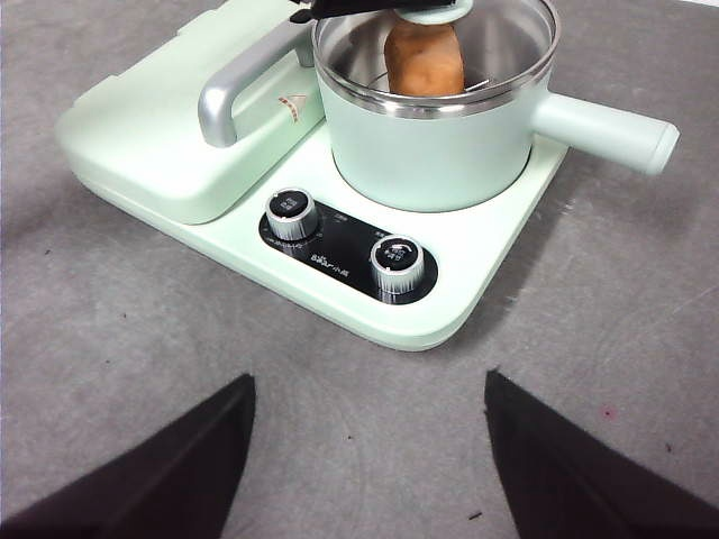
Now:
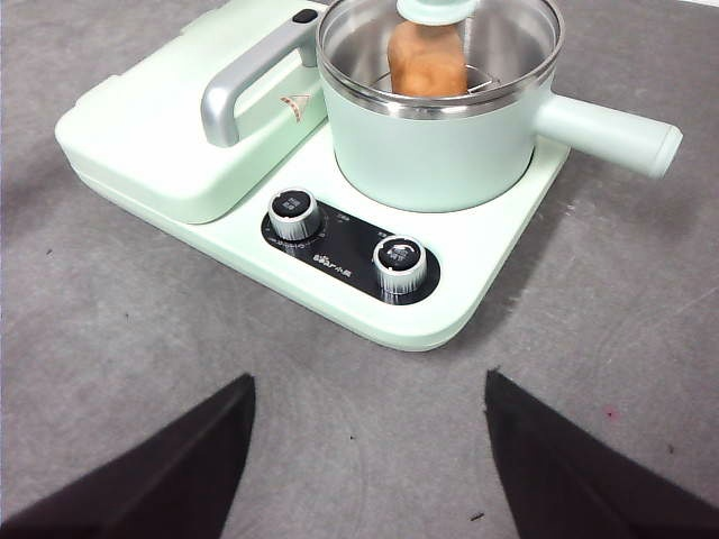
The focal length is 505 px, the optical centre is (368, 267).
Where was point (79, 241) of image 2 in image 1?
[77, 242]
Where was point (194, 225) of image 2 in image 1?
[192, 225]
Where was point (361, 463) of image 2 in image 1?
[359, 462]
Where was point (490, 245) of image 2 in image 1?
[488, 244]
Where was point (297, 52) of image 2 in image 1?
[294, 52]
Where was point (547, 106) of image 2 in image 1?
[544, 104]
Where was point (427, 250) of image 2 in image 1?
[425, 250]
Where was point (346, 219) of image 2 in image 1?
[344, 219]
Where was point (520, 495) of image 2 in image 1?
on the gripper
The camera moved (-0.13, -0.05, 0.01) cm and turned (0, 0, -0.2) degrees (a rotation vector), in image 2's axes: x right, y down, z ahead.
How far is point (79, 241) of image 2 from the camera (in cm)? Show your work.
In image 1: (77, 242)
Lens distortion: small
Without the rotation = (77, 242) rotated by (0, 0, 0.2) degrees = (77, 241)
Disparity in x = 77 - 79 = -2 px, too small to triangulate
Estimated depth ≈ 43.9 cm
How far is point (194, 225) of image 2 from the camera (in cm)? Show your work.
In image 1: (192, 225)
Lens distortion: small
Without the rotation = (192, 225) rotated by (0, 0, 0.2) degrees = (192, 224)
Disparity in x = 192 - 194 = -2 px, too small to triangulate
Estimated depth ≈ 36.5 cm
